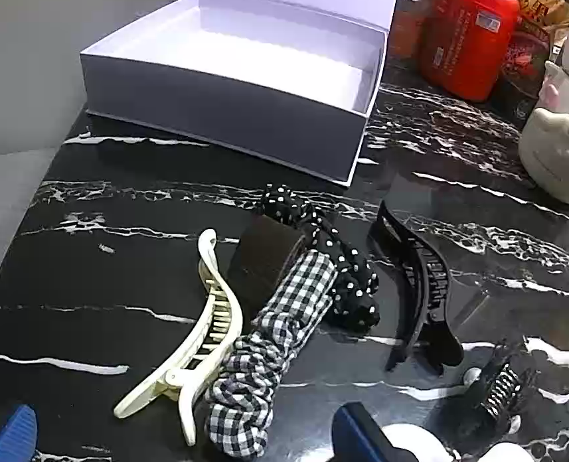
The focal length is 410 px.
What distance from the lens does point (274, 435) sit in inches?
6.64

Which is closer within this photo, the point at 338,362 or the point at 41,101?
the point at 338,362

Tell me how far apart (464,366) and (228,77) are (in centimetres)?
23.3

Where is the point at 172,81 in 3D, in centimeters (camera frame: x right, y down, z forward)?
(-7.6, -11.1, 27.6)

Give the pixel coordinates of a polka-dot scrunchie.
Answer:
(338, 255)

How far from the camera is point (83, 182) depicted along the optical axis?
0.844 ft

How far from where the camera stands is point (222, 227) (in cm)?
24.8

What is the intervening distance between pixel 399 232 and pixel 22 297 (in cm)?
23.0

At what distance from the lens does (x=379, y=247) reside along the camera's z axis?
261 millimetres

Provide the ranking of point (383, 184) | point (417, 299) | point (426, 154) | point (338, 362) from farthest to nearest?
point (426, 154) → point (383, 184) → point (417, 299) → point (338, 362)

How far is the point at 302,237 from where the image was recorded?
0.196 metres

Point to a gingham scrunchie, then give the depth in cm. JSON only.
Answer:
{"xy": [269, 354], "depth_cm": 15.7}

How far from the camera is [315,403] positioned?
0.183 meters

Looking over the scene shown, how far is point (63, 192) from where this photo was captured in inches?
9.75

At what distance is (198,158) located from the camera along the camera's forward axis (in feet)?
0.955

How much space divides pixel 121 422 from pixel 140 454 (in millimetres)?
18

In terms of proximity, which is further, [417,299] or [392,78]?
[392,78]

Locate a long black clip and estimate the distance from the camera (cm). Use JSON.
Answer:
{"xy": [415, 288], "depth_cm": 23.5}

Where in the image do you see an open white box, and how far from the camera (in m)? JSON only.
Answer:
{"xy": [232, 62], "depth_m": 0.407}

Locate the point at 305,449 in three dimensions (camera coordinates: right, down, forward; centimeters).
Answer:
(1.4, 9.7, 16.7)

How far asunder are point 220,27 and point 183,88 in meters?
0.232
